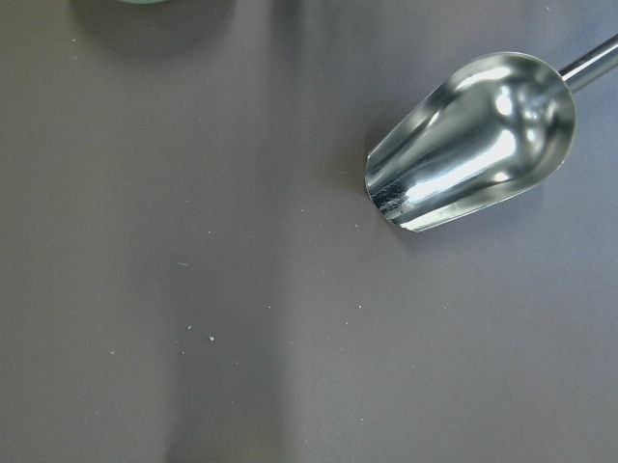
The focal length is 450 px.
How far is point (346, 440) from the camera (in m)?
0.341
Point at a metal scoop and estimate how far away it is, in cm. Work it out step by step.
Position in the image: (474, 145)
Opposite edges: (462, 69), (538, 183)
Apparent span = √((538 - 462)² + (183 - 69)²) = 137 px
Physical span ≈ 9.7 cm
Depth = focal length · physical span / apparent span = 450 · 9.7 / 137 = 31.9 cm
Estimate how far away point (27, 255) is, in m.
0.353
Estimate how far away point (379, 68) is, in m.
0.345
